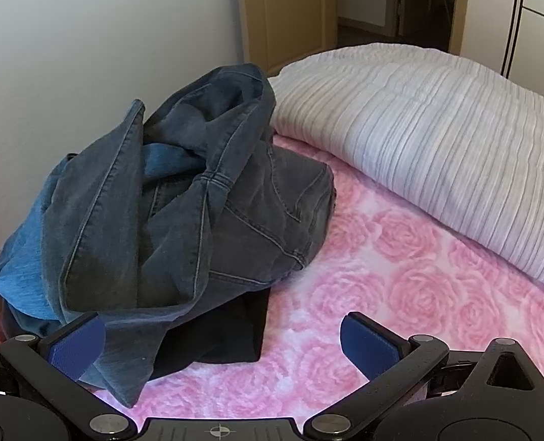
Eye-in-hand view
**Question:** Find a black garment. Give the pixel, then the depth in cm. It may not be in the frame, in which case answer 'missing'.
**Answer:** [236, 335], 44.0 centimeters

**Question:** The spot at pixel [367, 395] or the white ribbed duvet seen at [448, 148], farther from camera? It may not be in the frame, in which case answer 'missing'.
**Answer:** white ribbed duvet seen at [448, 148]

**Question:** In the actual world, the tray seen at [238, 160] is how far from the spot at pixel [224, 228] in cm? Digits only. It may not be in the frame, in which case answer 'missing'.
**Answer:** missing

